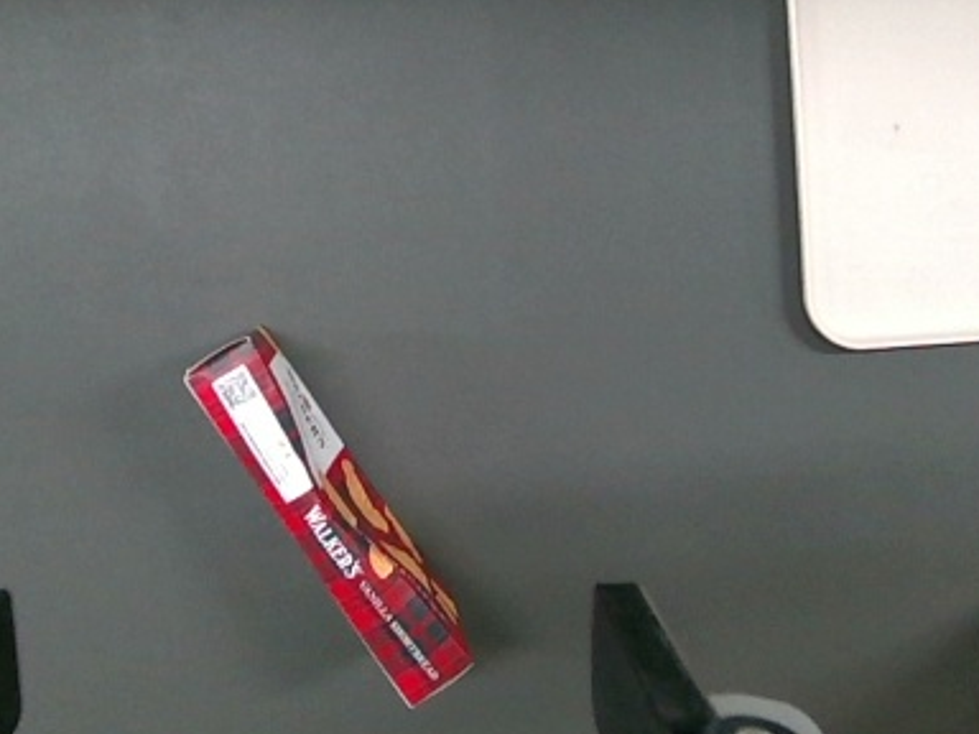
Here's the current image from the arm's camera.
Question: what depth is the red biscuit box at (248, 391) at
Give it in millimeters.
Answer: 507 mm

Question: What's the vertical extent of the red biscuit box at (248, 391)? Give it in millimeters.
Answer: 110 mm

